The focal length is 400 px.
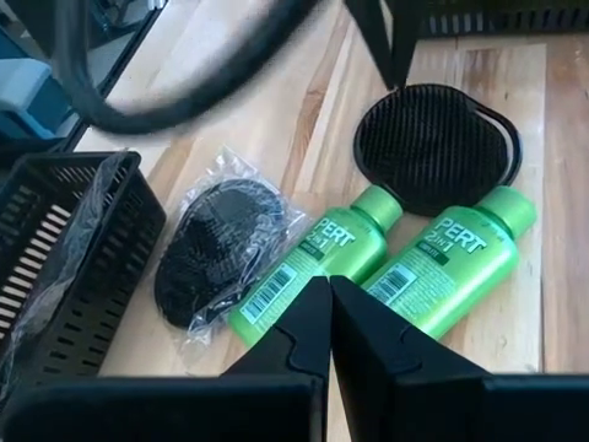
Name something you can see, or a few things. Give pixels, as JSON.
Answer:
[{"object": "black mesh basket", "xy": [12, 289]}, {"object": "clear bag", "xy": [217, 249]}]

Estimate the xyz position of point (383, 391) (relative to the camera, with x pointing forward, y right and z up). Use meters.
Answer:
(0.062, 0.014, -0.026)

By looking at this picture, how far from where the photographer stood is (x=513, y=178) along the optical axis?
196mm

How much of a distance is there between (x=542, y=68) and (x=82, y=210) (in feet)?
0.848

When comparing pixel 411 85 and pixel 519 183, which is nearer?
pixel 519 183

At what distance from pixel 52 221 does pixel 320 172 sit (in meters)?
0.194

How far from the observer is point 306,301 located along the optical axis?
0.086 metres

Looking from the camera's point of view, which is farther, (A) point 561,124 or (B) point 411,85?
(B) point 411,85

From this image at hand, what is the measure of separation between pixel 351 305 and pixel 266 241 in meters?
0.137

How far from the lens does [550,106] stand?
0.210 meters

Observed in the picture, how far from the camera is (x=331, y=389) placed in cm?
17.6

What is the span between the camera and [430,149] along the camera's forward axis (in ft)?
0.721

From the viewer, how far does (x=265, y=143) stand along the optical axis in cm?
27.0

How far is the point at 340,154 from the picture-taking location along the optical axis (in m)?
0.243

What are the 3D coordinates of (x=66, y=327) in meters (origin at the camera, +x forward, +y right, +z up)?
(0.193, -0.111, -0.052)

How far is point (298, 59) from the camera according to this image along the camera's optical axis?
30.3 cm

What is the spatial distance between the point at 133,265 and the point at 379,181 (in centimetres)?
15.1

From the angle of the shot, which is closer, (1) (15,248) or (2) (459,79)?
(2) (459,79)
